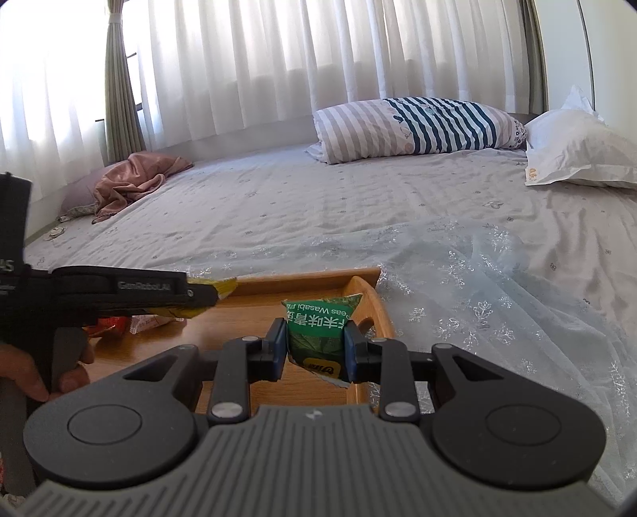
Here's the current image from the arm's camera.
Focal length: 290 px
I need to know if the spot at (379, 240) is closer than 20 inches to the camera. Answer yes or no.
yes
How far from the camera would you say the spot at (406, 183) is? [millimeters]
around 666 millimeters
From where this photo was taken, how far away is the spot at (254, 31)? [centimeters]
around 116.6 centimeters
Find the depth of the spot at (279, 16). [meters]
around 1.120 meters
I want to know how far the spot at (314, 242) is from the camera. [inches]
around 16.2 inches
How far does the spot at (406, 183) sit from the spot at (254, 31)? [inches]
around 47.0 inches
